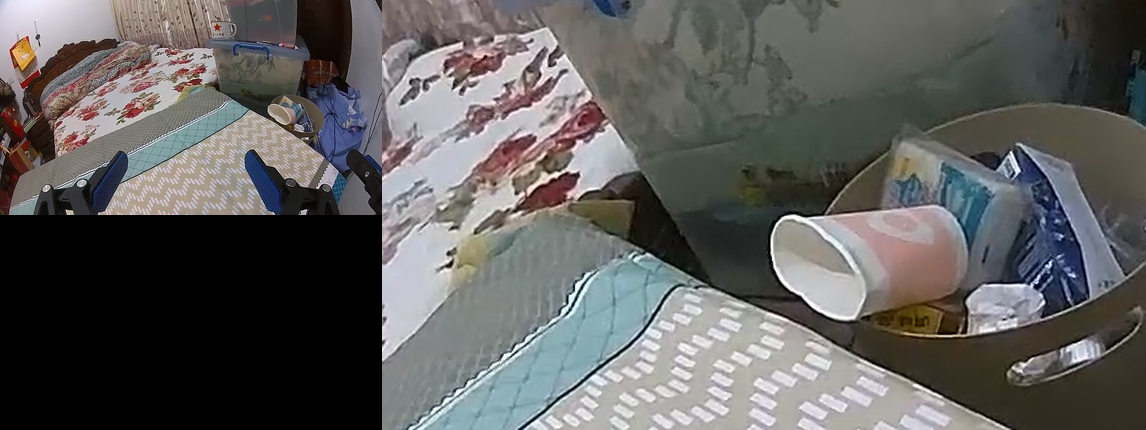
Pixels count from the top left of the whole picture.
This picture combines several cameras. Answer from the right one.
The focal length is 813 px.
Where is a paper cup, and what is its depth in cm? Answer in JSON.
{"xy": [869, 255], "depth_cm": 38.5}
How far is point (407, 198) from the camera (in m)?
1.210
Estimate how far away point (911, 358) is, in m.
0.384
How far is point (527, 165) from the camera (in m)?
1.018
